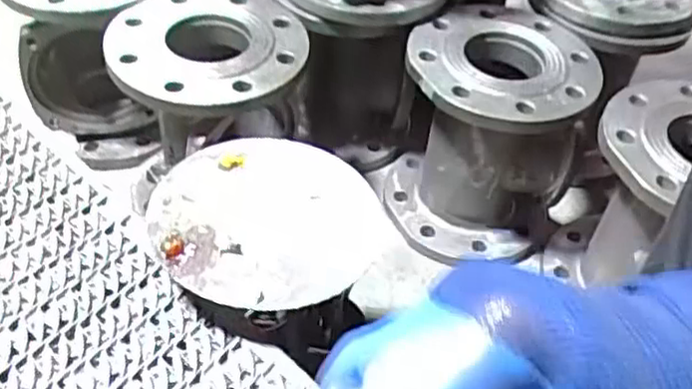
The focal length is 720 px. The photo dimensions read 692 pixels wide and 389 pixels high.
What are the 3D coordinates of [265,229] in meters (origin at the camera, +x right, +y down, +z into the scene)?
(-0.057, 0.025, 0.512)

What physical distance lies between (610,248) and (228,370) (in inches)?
18.91

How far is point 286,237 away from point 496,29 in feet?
1.313

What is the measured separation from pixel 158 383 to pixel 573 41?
56.6 centimetres

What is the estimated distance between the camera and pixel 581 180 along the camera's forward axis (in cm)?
97.2

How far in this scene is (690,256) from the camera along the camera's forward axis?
0.467 metres

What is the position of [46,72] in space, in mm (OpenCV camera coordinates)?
(-335, -136, 806)

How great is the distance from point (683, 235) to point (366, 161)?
49.9 cm

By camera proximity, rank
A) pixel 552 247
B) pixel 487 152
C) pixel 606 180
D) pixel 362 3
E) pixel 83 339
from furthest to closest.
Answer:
1. pixel 606 180
2. pixel 552 247
3. pixel 487 152
4. pixel 362 3
5. pixel 83 339

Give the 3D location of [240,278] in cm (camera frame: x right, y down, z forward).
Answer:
(-7.1, 5.7, 48.6)

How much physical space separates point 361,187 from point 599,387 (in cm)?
41.2

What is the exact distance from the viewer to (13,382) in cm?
46.8

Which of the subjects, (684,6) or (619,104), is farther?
(684,6)

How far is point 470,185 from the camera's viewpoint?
2.709 feet

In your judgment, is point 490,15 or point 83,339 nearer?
point 83,339

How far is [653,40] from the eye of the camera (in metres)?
0.779

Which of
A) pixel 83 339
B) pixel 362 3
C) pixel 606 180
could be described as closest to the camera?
pixel 83 339

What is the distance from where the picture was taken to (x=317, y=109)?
2.930 feet

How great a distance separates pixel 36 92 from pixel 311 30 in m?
0.319

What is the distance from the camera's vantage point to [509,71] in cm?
83.5

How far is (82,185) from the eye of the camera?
0.587 metres

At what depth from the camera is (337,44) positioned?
751 millimetres

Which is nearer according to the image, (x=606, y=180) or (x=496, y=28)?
(x=496, y=28)
